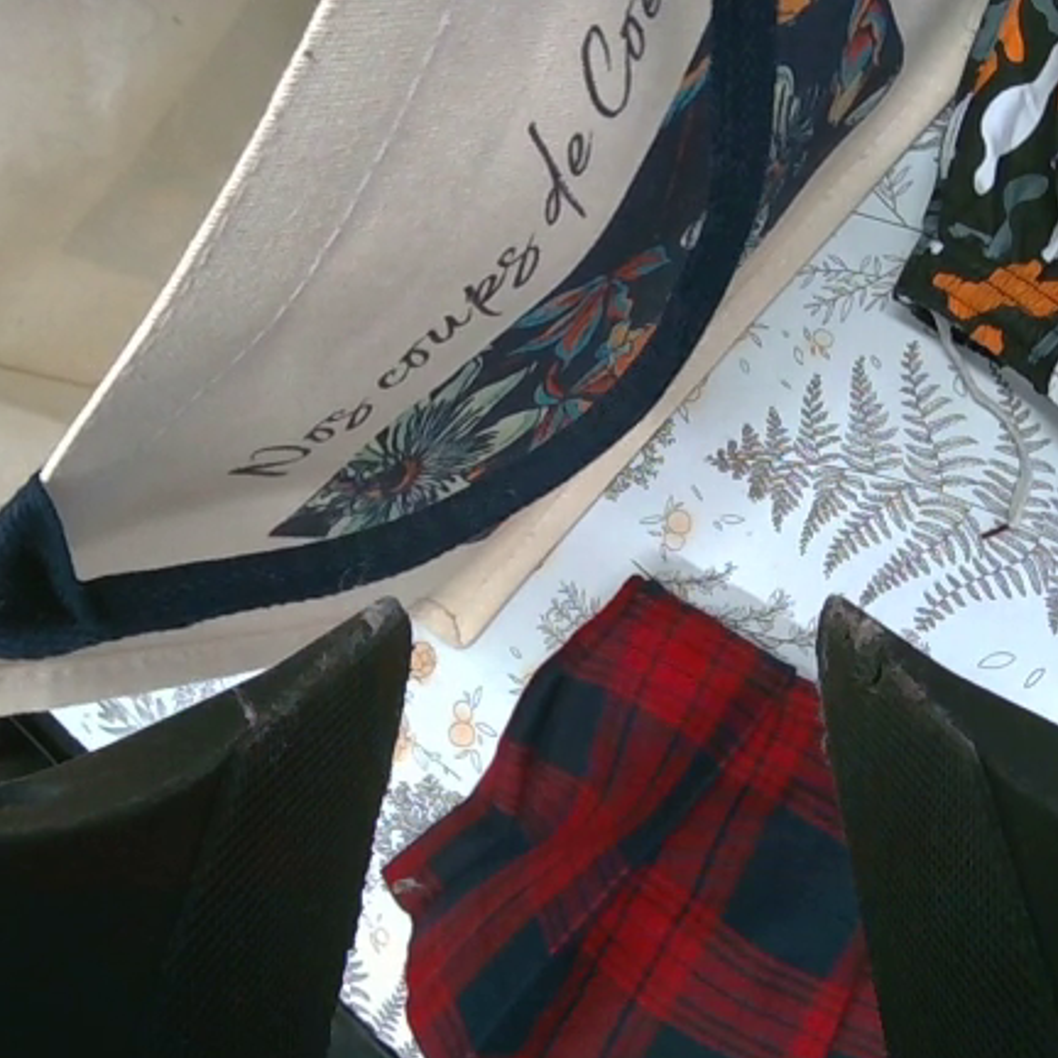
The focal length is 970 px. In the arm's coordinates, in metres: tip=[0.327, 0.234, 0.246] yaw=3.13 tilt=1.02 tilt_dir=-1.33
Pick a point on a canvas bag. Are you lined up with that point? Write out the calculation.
Canvas bag: pixel (153, 60)
Going straight down, the gripper lands at: (849, 599)
Offset right in the picture ≈ -0.173 m
Offset up in the picture ≈ 0.159 m
Picture right, in the arm's axes = (cos(yaw), sin(yaw)) = (cos(3.13), sin(3.13)) = (-1.000, 0.012)
Picture up, in the arm's axes = (-sin(yaw), cos(yaw)) = (-0.012, -1.000)
Move = offset right * picture right + offset up * picture up = -0.173 * (-1.000, 0.012) + 0.159 * (-0.012, -1.000) = (0.171, -0.161) m
New position = tip + move = (0.327, 0.234) + (0.171, -0.161) = (0.498, 0.073) m
Length of the move = sqrt(0.171^2 + (-0.161)^2) = 0.235 m
Lined up (within 0.02 m)? 0.235 >= 0.02, so no
